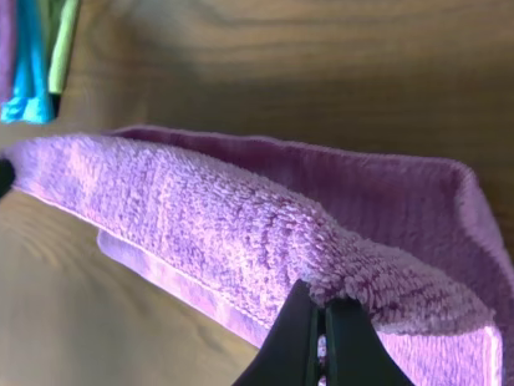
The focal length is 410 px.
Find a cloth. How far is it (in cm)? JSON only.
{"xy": [233, 216], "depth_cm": 14.1}
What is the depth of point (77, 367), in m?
0.388
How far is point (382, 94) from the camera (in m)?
0.200
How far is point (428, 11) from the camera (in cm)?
18.8
